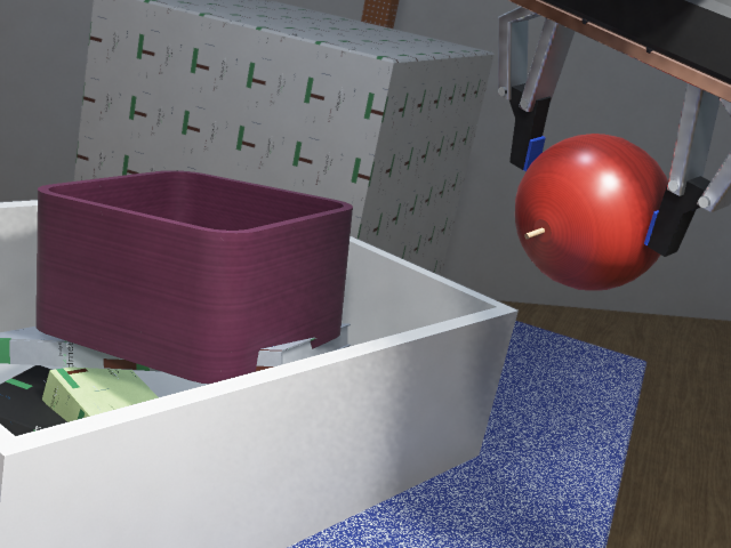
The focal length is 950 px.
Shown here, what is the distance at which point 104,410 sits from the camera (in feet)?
1.867

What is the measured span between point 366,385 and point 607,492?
0.816 ft

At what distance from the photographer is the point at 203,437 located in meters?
0.469

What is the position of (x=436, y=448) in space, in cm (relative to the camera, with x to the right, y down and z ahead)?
(5.0, 12.2, 66.4)

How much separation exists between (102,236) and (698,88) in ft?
1.124

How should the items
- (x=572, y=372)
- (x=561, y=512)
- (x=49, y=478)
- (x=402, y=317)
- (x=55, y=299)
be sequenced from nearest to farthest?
(x=49, y=478), (x=55, y=299), (x=561, y=512), (x=402, y=317), (x=572, y=372)

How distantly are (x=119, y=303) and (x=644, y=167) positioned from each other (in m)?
0.308

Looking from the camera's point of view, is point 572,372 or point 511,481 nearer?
point 511,481

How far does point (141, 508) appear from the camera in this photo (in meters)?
0.453

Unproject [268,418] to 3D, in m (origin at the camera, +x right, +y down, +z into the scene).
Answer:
(-0.051, 0.077, 0.504)

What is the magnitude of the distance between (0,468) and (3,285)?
13.28 inches

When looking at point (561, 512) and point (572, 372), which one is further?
point (572, 372)

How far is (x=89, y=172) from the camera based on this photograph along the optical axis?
1.641 m

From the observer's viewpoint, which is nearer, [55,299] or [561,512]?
[55,299]

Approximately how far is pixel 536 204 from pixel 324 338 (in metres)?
0.238

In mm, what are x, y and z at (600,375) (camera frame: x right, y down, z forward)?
(231, 99, 932)

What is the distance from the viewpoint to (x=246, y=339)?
542mm

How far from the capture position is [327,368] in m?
0.528

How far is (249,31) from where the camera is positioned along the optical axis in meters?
1.479

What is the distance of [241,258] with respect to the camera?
0.524m

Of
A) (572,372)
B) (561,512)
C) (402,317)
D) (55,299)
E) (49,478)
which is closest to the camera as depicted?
(49,478)

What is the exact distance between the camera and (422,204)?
6.009ft

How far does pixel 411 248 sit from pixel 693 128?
1.486m
